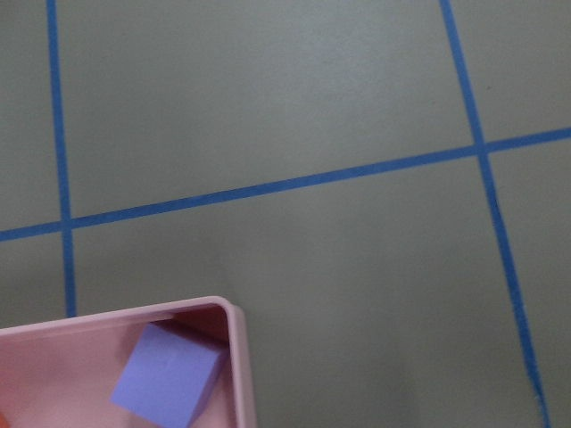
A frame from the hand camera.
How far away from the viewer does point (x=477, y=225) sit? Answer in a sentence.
The distance between the lens and point (x=477, y=225) is 37.3 cm.
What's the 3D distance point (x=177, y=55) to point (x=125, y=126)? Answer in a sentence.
distance from point (x=177, y=55) to point (x=125, y=126) is roughly 8.9 cm
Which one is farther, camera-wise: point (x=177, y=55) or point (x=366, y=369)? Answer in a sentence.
Measured from the camera, the farther of point (x=177, y=55) and point (x=366, y=369) is point (x=177, y=55).
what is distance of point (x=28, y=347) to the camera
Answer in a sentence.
Point (x=28, y=347) has a depth from the camera of 37.0 cm.
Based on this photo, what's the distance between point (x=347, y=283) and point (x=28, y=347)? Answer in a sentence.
Going straight from point (x=347, y=283) to point (x=28, y=347) covers 29.3 cm.
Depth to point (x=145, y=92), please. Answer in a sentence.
Seen from the camera, point (x=145, y=92) lies at a depth of 40.9 cm.
